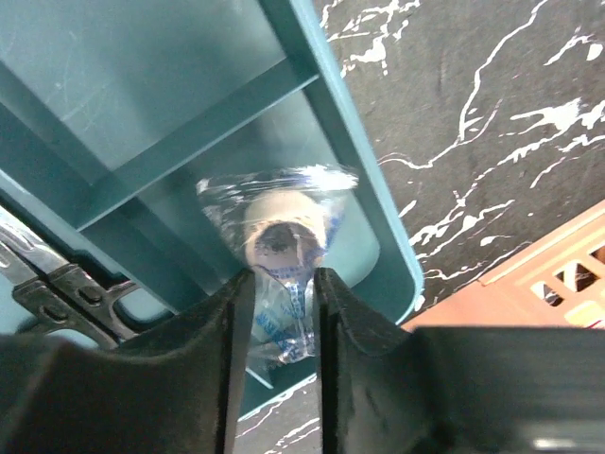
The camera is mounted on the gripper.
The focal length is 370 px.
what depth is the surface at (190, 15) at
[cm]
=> 9.8
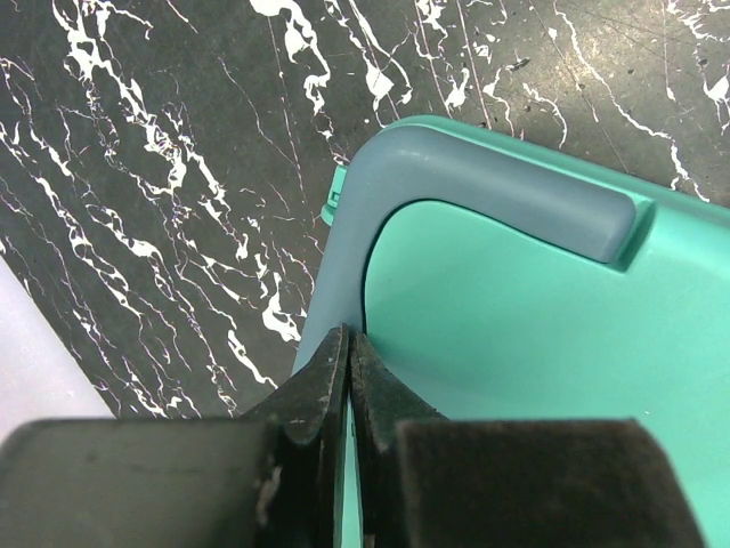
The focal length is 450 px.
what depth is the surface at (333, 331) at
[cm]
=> 13.7
